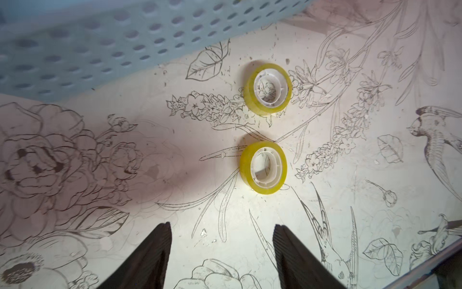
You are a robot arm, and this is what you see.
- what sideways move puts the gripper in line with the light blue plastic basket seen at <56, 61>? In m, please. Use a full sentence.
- With respect to the gripper tips, the lateral displacement of the light blue plastic basket seen at <56, 61> is 0.10 m to the left.
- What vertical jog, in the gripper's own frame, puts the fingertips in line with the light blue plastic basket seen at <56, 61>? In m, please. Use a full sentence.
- The up/down move of the end effector in its own frame that lines it up with the light blue plastic basket seen at <56, 61> is 0.08 m up.
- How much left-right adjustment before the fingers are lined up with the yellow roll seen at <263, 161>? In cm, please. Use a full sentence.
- To be in line with the yellow roll seen at <263, 161>, the fingertips should slide 4 cm to the right.
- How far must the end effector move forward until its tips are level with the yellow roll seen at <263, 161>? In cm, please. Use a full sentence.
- Counting only the direction the gripper points, the yellow roll seen at <263, 161> is ahead of the jaw tips by 8 cm.
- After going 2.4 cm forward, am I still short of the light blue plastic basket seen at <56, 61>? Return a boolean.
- true
